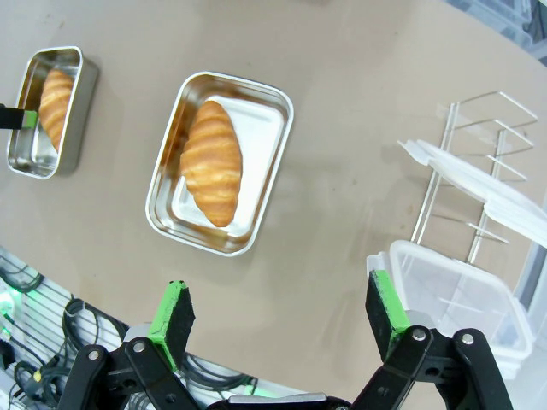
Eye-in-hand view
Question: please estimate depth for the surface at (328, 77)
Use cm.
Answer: 35.2 cm

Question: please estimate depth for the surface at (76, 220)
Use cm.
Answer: 39.2 cm

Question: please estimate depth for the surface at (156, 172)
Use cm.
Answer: 31.9 cm

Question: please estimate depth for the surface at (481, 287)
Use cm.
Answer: 31.8 cm

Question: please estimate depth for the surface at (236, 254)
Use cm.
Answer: 38.0 cm

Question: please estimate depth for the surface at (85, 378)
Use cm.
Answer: 7.1 cm

